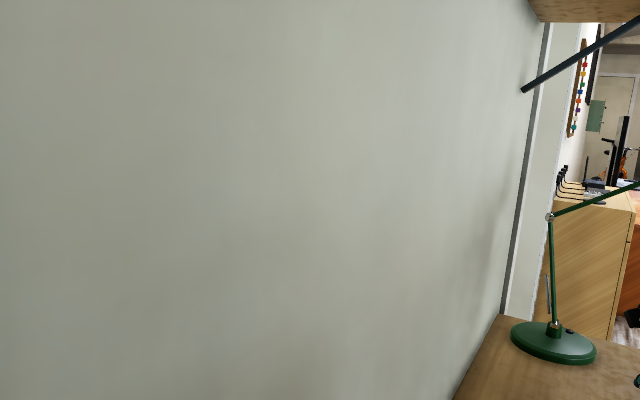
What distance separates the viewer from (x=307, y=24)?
10.67 inches

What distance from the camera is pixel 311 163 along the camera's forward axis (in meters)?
0.30

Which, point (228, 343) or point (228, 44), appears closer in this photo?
point (228, 44)

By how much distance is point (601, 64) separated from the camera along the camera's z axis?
30.094ft

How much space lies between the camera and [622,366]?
3.340 ft

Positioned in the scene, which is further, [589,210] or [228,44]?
[589,210]

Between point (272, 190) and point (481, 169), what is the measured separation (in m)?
0.57

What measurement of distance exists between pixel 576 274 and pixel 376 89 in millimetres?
2379

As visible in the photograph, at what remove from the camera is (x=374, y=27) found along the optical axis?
1.137 ft

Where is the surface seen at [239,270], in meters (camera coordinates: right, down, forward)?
(-0.040, 0.035, 0.253)

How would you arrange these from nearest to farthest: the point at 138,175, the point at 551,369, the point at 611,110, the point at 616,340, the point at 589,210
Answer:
the point at 138,175
the point at 551,369
the point at 589,210
the point at 616,340
the point at 611,110

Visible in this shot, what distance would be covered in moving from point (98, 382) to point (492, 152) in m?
0.75

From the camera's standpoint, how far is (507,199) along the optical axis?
1.08 metres

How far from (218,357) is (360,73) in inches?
7.87

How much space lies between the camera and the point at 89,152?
0.547 feet

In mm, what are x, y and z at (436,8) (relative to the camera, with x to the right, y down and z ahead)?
(104, -172, 457)

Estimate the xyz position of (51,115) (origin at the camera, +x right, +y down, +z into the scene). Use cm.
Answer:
(-8.1, -2.5, 15.3)

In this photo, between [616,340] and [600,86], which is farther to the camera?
[600,86]

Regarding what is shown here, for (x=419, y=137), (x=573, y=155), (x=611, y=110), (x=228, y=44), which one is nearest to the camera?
(x=228, y=44)

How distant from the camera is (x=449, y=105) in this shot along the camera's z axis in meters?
0.55

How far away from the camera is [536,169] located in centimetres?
232.5

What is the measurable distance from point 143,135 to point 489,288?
0.99 metres
